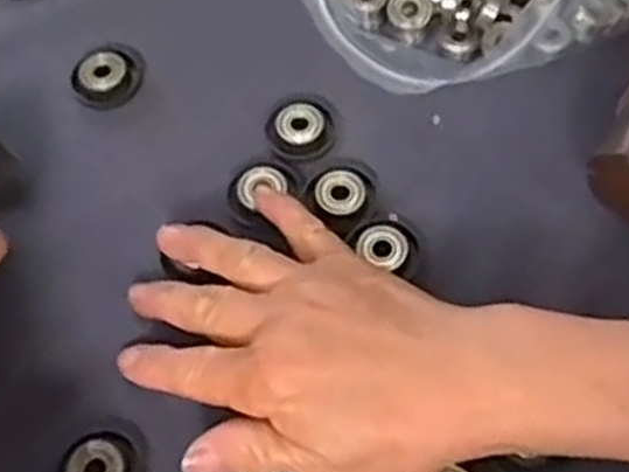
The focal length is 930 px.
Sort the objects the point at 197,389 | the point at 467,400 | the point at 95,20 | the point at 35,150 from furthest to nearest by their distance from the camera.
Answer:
the point at 95,20 > the point at 35,150 > the point at 197,389 > the point at 467,400

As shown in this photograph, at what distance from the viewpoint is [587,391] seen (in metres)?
0.311

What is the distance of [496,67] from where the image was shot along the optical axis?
44.0cm

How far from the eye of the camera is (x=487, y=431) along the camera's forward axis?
31.8cm

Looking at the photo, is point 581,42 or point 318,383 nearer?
point 318,383

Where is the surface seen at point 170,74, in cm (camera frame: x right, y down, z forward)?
(-7.0, -8.0, 46.6)

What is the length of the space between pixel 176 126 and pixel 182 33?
57 millimetres

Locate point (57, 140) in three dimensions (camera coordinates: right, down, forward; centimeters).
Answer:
(-11.8, -4.4, 43.9)

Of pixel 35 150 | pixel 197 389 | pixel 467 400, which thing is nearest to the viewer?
pixel 467 400

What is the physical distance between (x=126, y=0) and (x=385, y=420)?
0.279 m

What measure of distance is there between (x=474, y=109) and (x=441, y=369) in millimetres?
164

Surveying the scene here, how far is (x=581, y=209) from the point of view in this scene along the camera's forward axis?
1.354 feet

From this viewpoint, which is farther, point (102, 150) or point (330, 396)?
point (102, 150)

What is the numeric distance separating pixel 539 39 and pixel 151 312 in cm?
22.2

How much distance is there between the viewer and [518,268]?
16.28 inches

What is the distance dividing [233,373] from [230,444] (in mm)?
26

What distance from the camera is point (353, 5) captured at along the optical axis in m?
0.465

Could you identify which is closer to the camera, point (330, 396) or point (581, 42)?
point (330, 396)

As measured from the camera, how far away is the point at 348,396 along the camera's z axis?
1.061 ft

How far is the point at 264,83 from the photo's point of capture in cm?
45.9

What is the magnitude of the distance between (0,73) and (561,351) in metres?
0.302

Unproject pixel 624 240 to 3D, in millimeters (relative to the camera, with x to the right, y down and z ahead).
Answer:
(136, 2, 401)

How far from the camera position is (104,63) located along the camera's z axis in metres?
0.460
